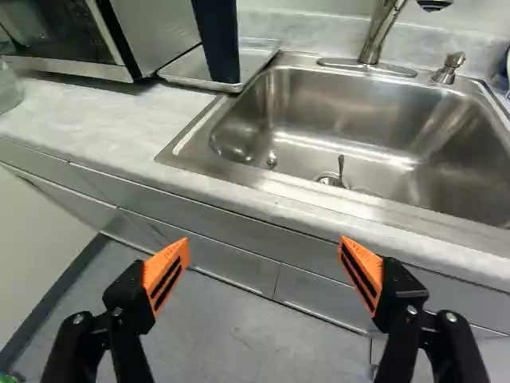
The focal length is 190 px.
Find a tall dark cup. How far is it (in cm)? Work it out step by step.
Position in the image: (217, 38)
Edges: (201, 42), (237, 40)
Size in pixels = √((237 − 201)² + (42 − 40)²) = 36 px
Actual size ≈ 7.4 cm
Depth = focal length × actual size / size in pixels = 190 × 7.4 / 36 = 39.1 cm
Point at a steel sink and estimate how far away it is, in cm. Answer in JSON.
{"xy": [366, 120], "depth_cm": 56.3}
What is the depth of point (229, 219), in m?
0.316
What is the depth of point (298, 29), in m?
0.565
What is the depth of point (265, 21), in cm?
57.7
